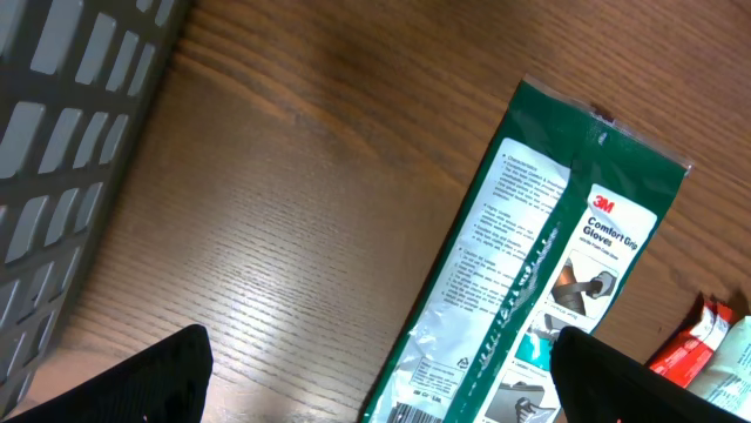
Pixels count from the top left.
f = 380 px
<question>Coming at the packet located at (682, 357) from the side opposite the gripper: is that from the right or left in the image?</question>
<answer>Right</answer>
<question>Scanning the gripper left-to-right across the camera view, does it line up with the long green pack before or after crossing where it is now?</question>
<answer>After</answer>
